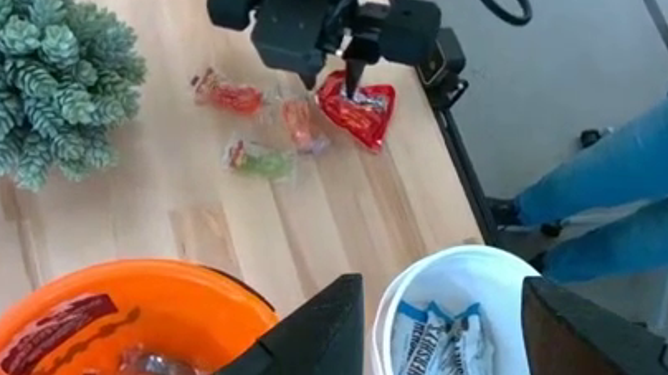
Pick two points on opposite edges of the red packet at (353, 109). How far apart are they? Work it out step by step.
Actual size: about 7.1 cm
Opposite edges: (317, 98), (388, 120)
Size in the image = sqrt((388 - 317)^2 + (120 - 98)^2) = 74 px
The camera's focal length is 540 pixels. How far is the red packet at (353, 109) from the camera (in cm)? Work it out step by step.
Depth = focal length * actual size / size in the image = 540 * 7.1 / 74 = 51.8 cm
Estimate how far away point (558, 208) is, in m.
1.303
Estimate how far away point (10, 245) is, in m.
0.386
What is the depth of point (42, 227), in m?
0.398
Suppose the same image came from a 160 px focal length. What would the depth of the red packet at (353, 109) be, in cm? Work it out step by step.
Depth = focal length * actual size / size in the image = 160 * 7.1 / 74 = 15.4 cm
